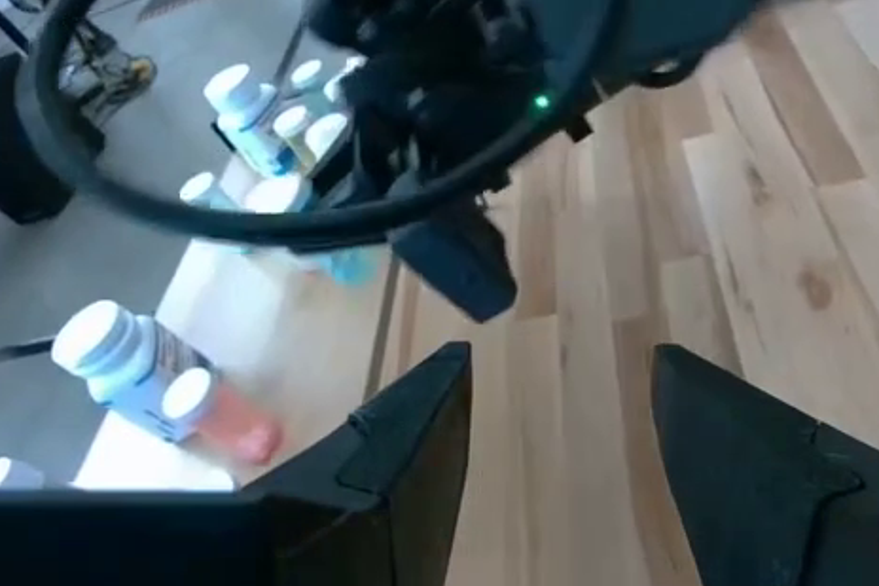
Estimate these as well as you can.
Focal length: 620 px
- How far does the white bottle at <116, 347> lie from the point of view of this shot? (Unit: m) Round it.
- 0.31 m
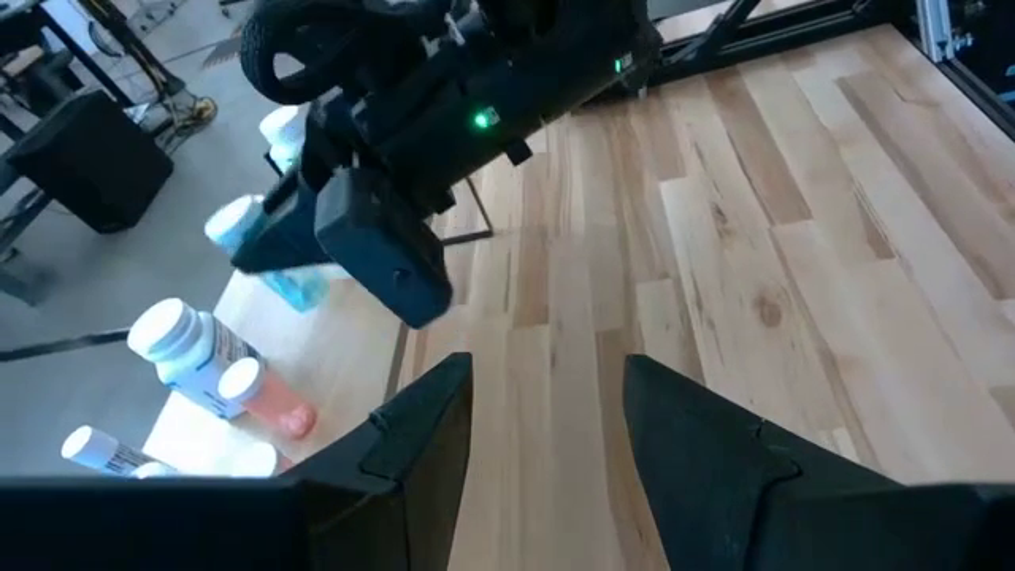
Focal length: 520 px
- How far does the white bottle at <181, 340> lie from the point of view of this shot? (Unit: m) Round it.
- 0.31 m
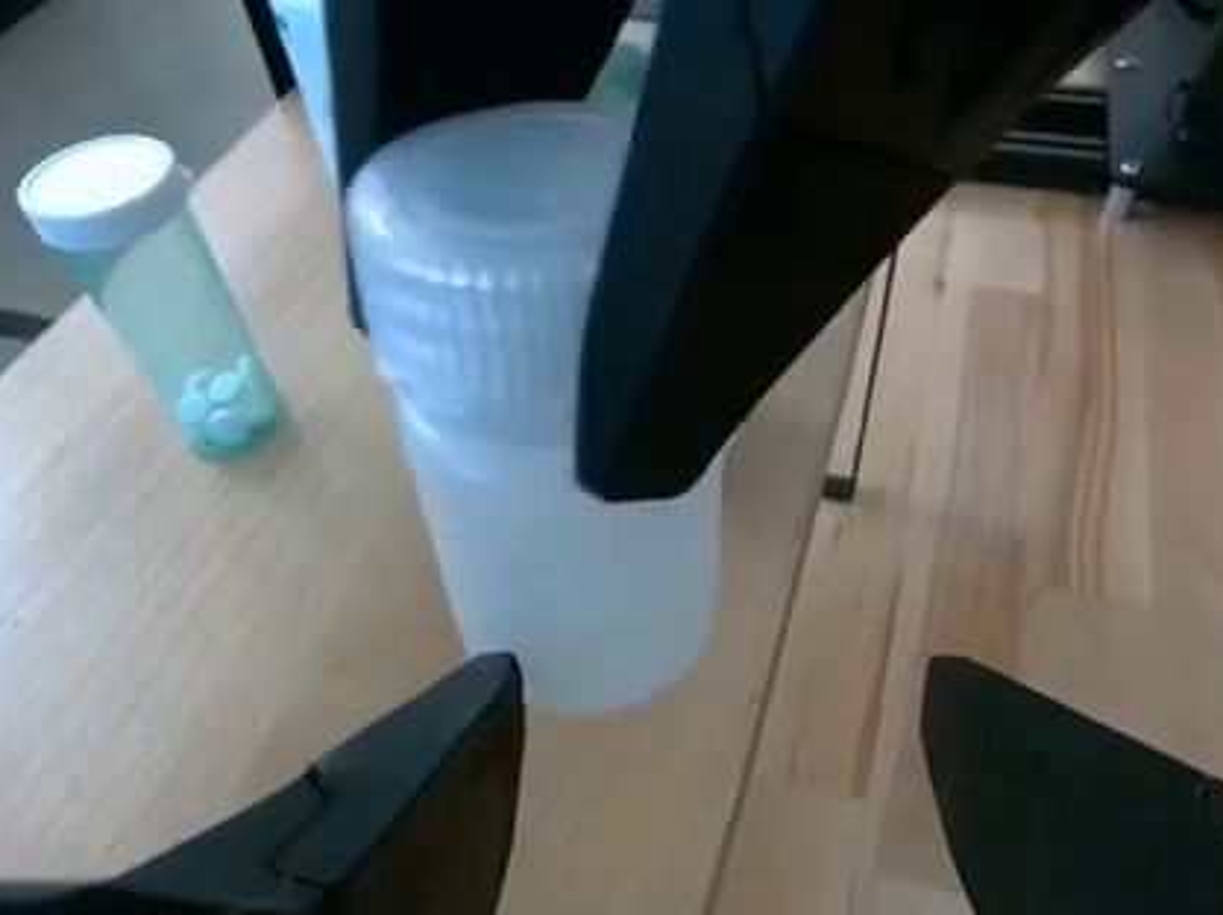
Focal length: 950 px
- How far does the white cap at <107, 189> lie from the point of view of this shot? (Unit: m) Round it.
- 0.16 m
